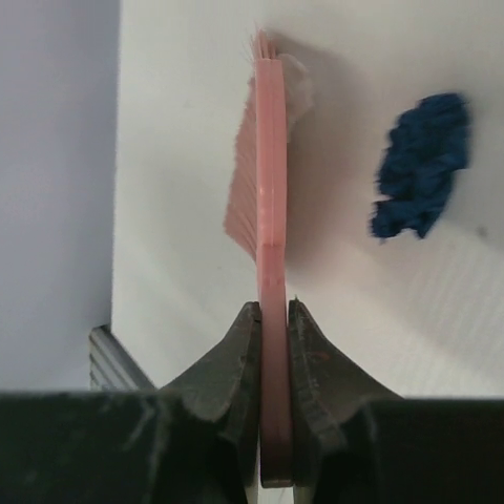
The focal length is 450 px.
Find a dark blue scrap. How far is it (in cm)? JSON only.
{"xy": [426, 152], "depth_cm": 17.5}
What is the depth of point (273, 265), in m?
0.138
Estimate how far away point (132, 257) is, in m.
0.387
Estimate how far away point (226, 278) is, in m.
0.295
